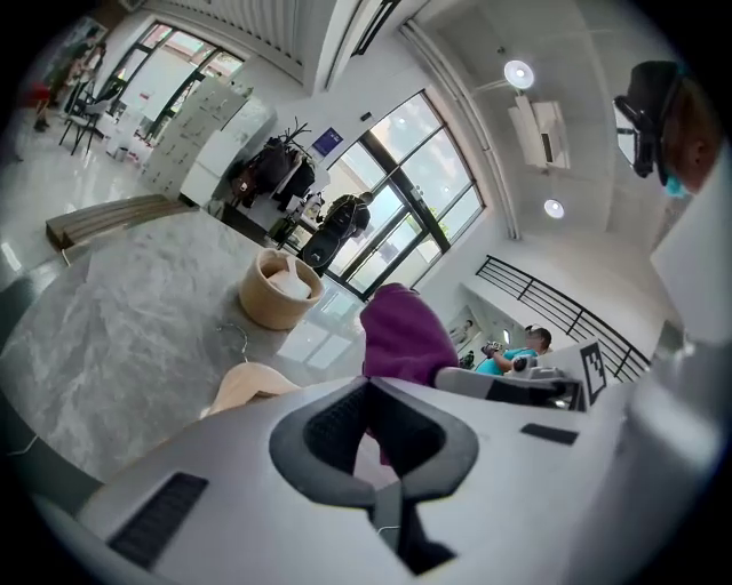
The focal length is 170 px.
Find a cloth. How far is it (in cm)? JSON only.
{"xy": [407, 342], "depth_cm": 14.4}
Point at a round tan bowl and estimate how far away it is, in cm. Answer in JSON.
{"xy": [265, 303], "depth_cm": 27.1}
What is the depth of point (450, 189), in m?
3.681
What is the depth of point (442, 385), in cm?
11.7
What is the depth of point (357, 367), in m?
0.416
